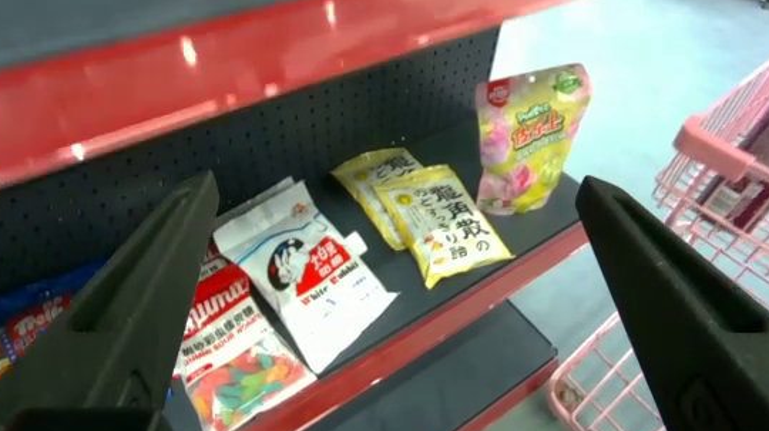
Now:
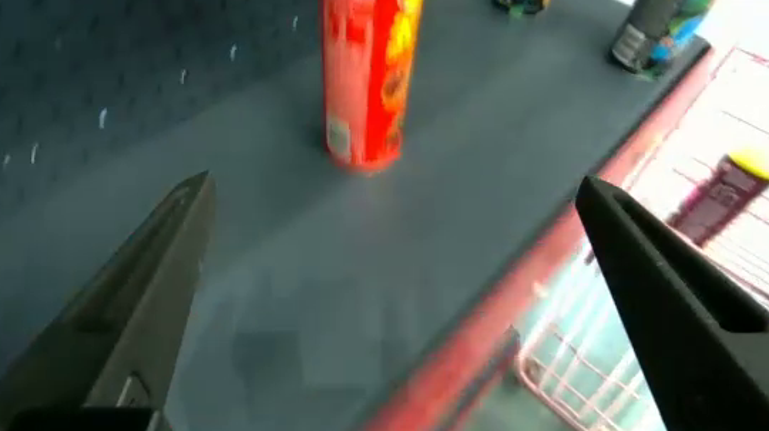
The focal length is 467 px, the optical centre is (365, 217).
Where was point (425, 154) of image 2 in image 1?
out of view
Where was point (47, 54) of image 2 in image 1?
out of view
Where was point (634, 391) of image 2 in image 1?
out of view
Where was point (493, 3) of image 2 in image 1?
out of view
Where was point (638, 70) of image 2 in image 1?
out of view
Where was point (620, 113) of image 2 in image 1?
out of view
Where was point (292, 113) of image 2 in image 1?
out of view
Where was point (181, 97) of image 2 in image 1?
out of view
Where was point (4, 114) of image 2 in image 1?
out of view
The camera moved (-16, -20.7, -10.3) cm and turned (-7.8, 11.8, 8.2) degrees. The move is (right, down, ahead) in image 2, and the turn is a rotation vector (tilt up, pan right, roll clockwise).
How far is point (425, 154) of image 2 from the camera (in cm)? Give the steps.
Same point in image 1: out of view, so can't triangulate
Estimated depth ≈ 39.3 cm
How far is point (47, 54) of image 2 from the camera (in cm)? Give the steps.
Same point in image 1: out of view, so can't triangulate
Estimated depth ≈ 30.8 cm
